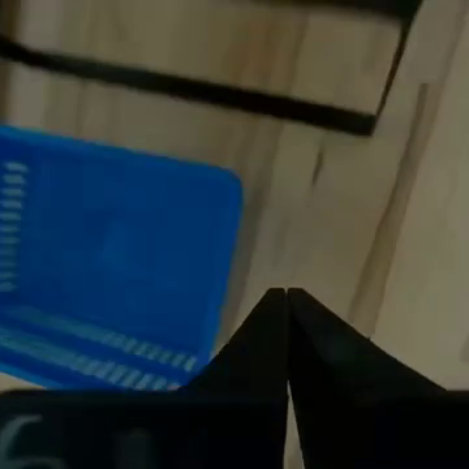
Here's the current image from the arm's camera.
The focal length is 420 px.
How much lateral travel brings the tool tip in line with the blue basket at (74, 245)?
[a] 0.114m to the left
[b] 0.114m to the right
Answer:
a
Looking down the gripper's axis, how far ahead of the tips is the blue basket?
[a] 0.090m
[b] 0.132m
Answer:
b
